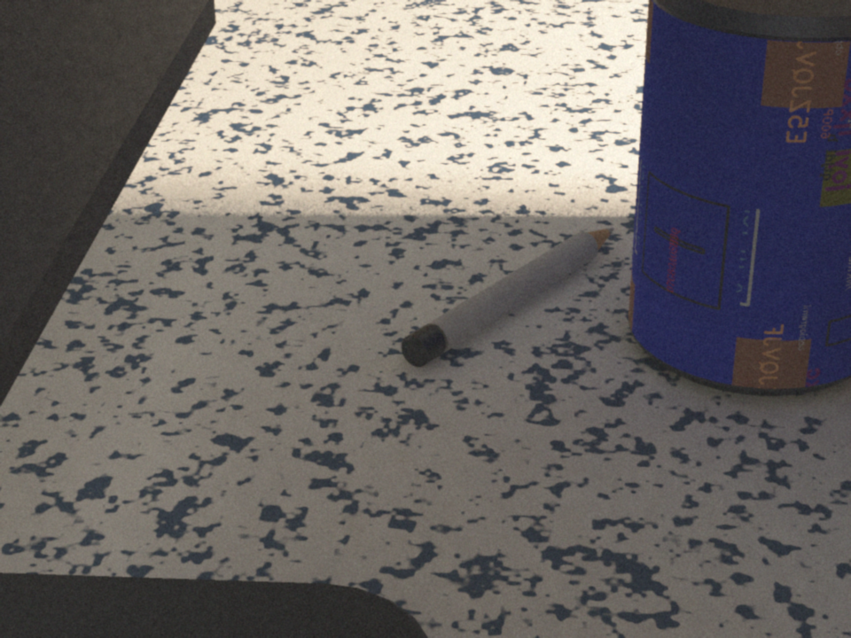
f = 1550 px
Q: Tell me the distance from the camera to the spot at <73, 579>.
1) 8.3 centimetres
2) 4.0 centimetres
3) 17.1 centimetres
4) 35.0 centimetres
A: 4
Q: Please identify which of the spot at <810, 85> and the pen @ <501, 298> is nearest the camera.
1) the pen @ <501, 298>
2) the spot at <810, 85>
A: 2
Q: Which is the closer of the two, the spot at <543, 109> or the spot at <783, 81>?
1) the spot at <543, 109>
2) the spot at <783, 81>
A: 2
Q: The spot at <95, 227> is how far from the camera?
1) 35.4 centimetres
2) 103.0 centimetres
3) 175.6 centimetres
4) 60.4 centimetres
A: 1
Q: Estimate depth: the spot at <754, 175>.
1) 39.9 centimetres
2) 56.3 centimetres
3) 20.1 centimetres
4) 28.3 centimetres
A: 1
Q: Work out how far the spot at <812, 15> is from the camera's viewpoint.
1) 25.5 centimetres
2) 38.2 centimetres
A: 2
